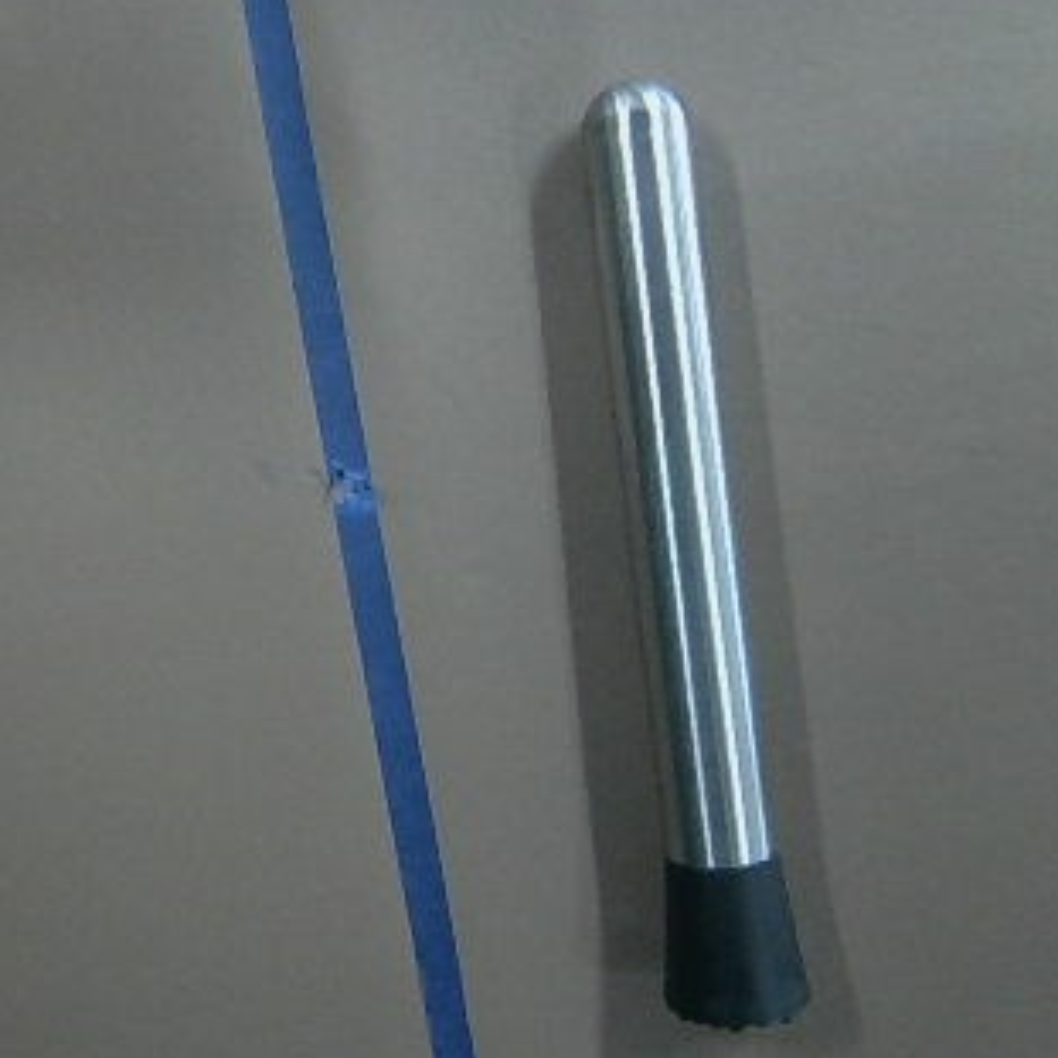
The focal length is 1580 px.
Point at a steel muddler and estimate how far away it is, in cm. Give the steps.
Location: (692, 590)
Edges: (654, 86), (739, 1028)
Apparent size = √((739 - 654)² + (1028 - 86)²) = 946 px
True size ≈ 20.8 cm
Distance = focal length × true size / apparent size = 1580 × 20.8 / 946 = 34.7 cm
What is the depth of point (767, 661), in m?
0.368
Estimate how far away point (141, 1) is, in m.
0.357
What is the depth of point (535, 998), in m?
0.373
